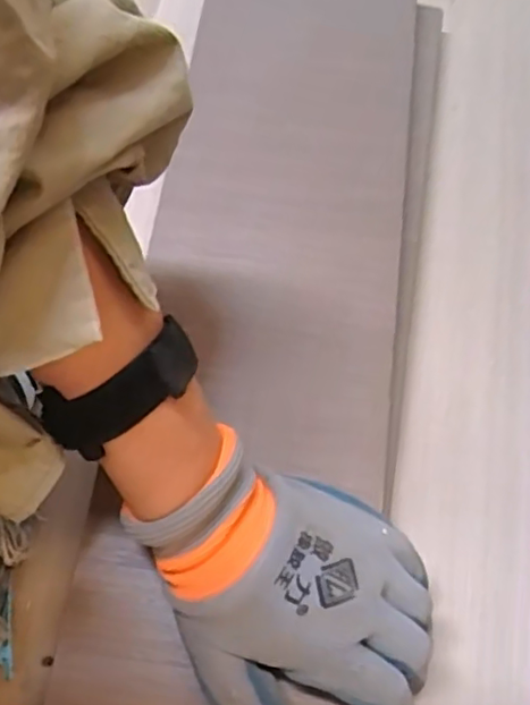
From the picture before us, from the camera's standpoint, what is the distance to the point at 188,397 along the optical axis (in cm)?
28.3

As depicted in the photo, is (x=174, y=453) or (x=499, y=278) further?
(x=499, y=278)

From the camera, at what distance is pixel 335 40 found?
510 millimetres

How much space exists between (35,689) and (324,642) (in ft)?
0.525

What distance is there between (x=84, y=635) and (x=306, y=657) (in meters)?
0.111

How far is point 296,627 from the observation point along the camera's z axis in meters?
0.277

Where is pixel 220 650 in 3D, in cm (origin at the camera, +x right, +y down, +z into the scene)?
(-1.9, 12.8, 28.0)

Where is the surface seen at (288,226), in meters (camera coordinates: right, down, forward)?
(0.014, -0.075, 0.421)

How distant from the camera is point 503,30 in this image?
1.832 feet

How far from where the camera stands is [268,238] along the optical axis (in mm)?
417

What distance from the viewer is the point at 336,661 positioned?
10.83 inches

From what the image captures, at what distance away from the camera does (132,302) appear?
9.96 inches

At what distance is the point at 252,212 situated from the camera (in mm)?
426

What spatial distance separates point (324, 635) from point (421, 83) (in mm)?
383

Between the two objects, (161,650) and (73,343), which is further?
(161,650)

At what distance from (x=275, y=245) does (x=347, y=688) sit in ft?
0.818

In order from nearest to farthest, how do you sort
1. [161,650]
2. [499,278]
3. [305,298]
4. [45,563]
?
[161,650] < [45,563] < [305,298] < [499,278]

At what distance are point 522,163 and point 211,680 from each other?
0.394 meters

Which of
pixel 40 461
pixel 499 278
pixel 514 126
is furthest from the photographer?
pixel 514 126

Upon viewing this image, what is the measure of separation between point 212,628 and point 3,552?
0.104 m

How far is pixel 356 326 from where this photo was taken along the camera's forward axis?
0.395m

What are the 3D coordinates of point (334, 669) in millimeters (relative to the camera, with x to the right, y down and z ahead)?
(29, 134, 276)

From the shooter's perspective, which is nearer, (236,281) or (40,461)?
(40,461)
